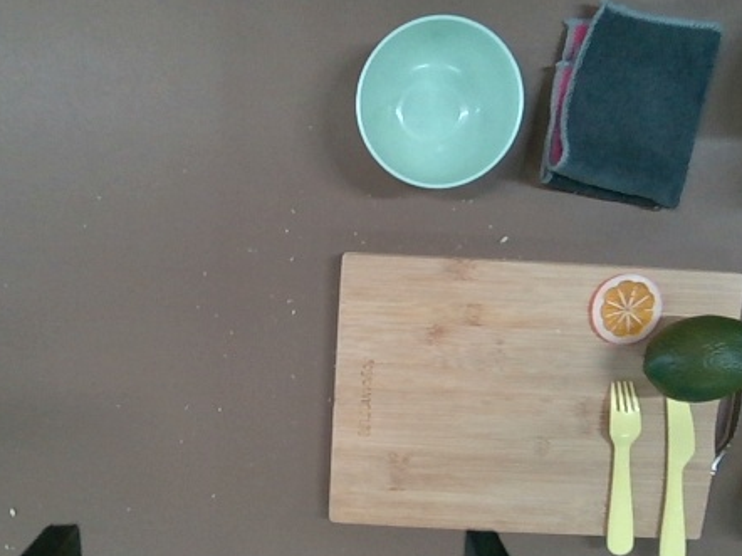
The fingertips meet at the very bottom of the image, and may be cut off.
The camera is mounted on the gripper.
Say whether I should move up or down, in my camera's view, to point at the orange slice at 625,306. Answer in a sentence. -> In the wrist camera frame, the gripper points at the orange slice at 625,306 by going up.
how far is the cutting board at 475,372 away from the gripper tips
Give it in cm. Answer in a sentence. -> The distance from the fingertips to the cutting board at 475,372 is 40.1 cm.
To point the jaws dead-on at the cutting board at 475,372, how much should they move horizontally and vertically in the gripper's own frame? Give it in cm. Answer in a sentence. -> The sideways and vertical offset from the gripper's axis to the cutting board at 475,372 is 14.2 cm to the right and 3.6 cm down.
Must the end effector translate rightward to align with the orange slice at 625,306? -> yes
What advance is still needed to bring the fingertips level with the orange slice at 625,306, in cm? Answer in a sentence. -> Projected onto the approach axis, the distance from the fingertips to the orange slice at 625,306 comes to 35.9 cm.
